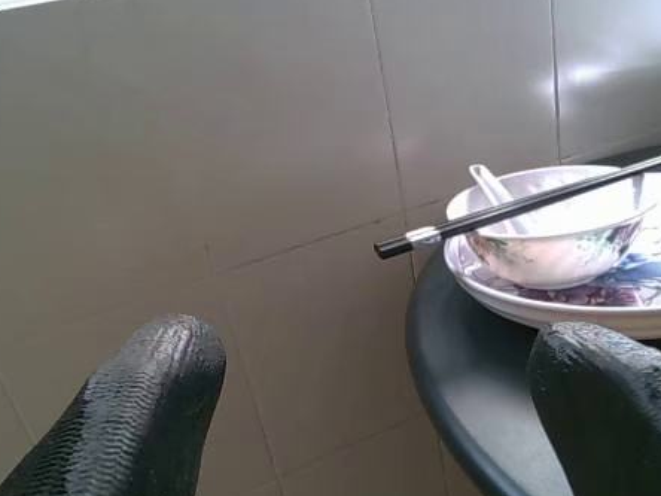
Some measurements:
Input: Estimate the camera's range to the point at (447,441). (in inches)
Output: 12.0 in
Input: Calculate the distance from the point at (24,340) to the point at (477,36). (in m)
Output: 0.468 m
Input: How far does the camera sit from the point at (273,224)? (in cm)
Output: 53.4 cm
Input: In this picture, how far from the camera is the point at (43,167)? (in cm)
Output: 45.4 cm
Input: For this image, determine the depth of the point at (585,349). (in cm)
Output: 8.6 cm
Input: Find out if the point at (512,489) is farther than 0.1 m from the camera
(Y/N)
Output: Y
